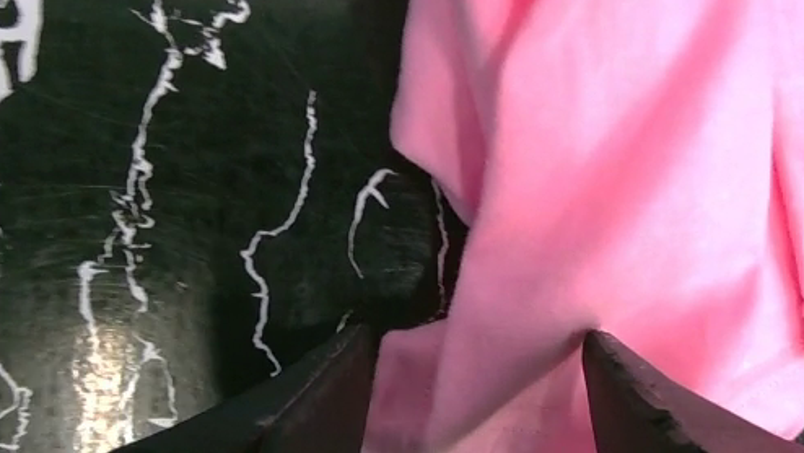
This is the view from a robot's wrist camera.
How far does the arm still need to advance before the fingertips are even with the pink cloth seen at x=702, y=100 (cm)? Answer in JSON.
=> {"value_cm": 3.7}
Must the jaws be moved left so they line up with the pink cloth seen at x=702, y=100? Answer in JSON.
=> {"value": false}
